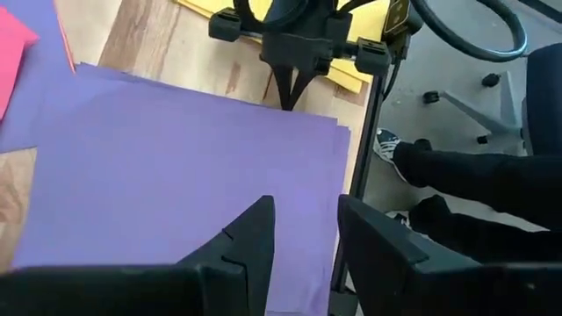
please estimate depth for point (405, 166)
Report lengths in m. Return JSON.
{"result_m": 1.105}

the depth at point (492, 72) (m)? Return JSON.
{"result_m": 1.472}

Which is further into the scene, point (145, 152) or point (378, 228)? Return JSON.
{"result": "point (145, 152)"}

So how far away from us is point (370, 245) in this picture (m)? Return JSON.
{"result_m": 0.076}

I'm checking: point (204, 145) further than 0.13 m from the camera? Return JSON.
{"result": true}

